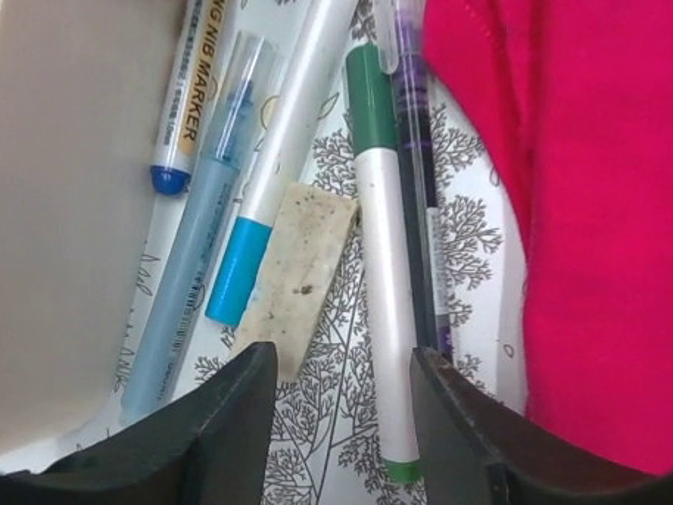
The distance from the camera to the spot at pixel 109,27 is 14.4cm.
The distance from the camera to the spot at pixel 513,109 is 16.0cm.
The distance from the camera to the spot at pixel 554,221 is 14.8cm.
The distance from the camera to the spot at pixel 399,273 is 16.2cm.
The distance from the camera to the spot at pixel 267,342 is 15.3cm.
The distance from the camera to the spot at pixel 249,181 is 17.3cm.
